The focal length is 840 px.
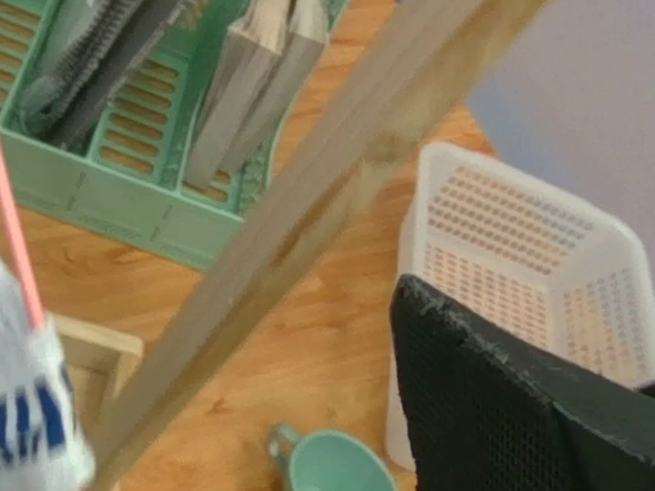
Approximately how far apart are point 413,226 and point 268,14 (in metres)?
0.240

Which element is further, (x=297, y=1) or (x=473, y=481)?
(x=297, y=1)

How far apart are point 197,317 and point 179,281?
0.378 meters

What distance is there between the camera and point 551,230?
94.8 cm

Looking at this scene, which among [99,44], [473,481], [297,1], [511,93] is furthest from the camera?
[511,93]

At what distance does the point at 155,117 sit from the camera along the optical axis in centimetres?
85.2

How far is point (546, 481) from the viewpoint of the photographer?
0.096 meters

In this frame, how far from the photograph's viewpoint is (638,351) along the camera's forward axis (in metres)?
0.873

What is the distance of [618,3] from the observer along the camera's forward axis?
3.263 feet

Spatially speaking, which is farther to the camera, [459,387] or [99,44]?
[99,44]

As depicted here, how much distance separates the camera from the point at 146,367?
0.464 meters

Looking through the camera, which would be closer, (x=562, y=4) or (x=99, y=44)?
(x=99, y=44)

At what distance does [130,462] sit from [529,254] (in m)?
0.594

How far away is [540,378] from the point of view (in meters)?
0.104

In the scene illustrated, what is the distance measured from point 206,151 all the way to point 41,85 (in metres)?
0.168

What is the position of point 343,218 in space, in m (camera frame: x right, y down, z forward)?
(0.004, -0.010, 0.304)

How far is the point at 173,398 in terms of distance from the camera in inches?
16.43

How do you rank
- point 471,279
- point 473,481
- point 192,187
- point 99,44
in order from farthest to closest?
point 471,279 > point 192,187 > point 99,44 > point 473,481

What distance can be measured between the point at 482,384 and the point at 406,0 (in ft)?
0.610

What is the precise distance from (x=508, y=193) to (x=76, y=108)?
0.459 meters

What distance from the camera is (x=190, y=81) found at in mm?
873

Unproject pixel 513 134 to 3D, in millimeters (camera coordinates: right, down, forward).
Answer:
(231, -144, 1123)

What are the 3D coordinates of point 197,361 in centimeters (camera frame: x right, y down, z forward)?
(-6.1, 5.4, 39.1)
